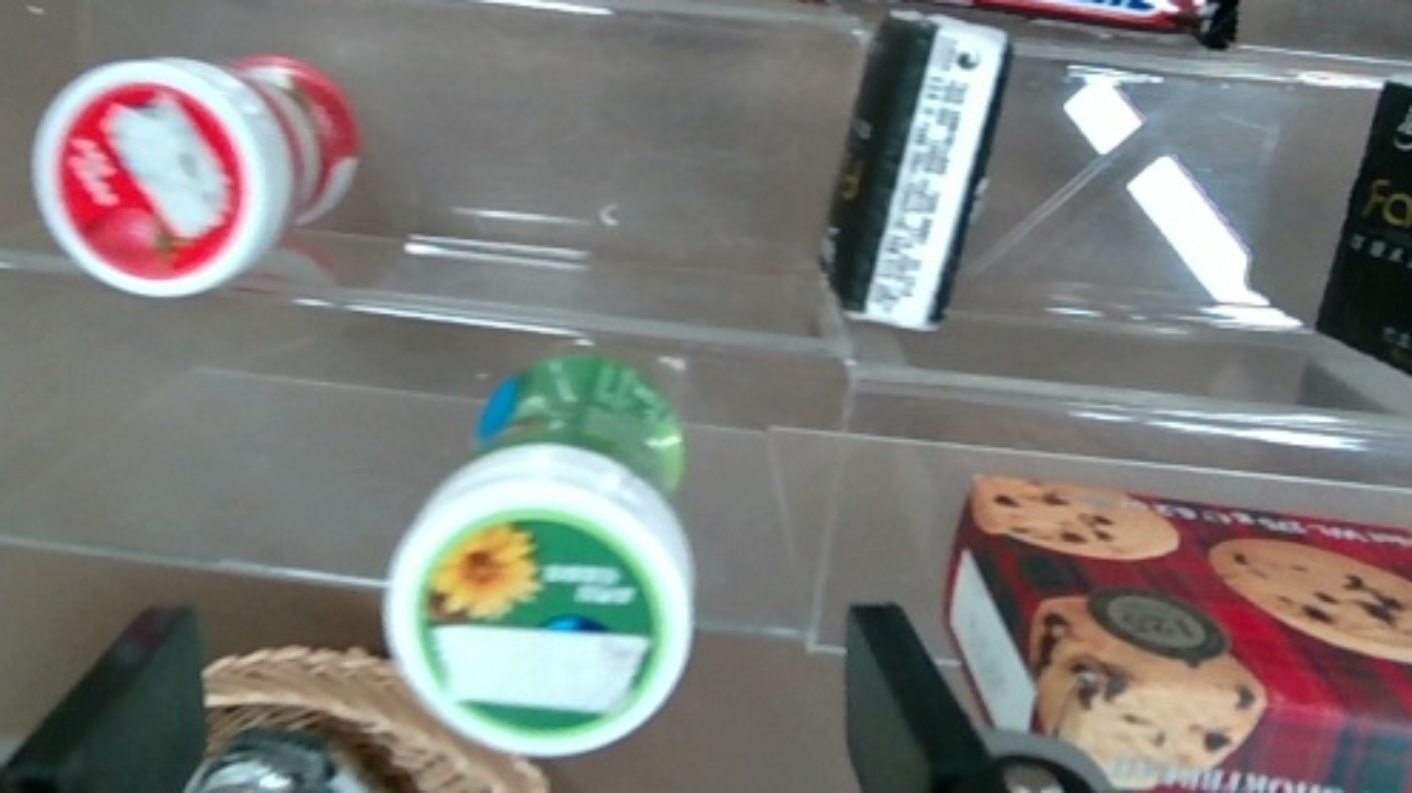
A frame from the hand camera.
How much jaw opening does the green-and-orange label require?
4.3 centimeters.
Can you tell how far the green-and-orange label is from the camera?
19.6 centimeters.
